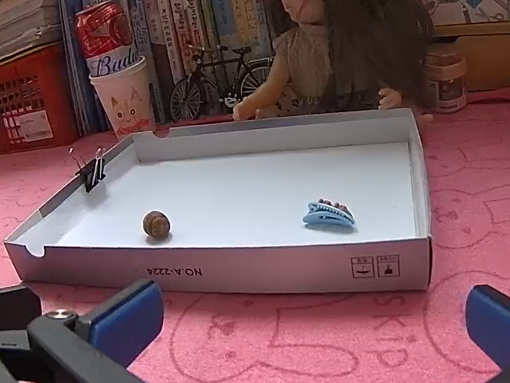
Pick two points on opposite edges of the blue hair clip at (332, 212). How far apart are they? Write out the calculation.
Physical span ≈ 3.1 cm
Edge pixels: (307, 211), (350, 213)
Apparent span = √((350 − 307)² + (213 − 211)²) = 43 px
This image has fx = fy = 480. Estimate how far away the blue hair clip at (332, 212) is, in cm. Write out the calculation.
Distance from the camera = focal length × physical span ÷ apparent span = 480 × 3.1 ÷ 43 = 34.6 cm
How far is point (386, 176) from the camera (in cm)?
39.7
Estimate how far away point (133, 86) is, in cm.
56.3
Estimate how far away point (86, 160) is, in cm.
55.6
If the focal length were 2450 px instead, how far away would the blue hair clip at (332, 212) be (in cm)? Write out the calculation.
Distance from the camera = focal length × physical span ÷ apparent span = 2450 × 3.1 ÷ 43 = 176.6 cm
